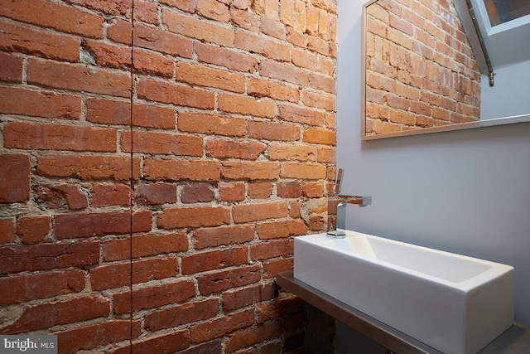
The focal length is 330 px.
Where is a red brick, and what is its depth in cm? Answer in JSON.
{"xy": [58, 137], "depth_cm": 55.0}
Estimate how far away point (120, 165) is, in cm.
59.5
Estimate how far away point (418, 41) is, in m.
0.71
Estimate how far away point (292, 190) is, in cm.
79.4
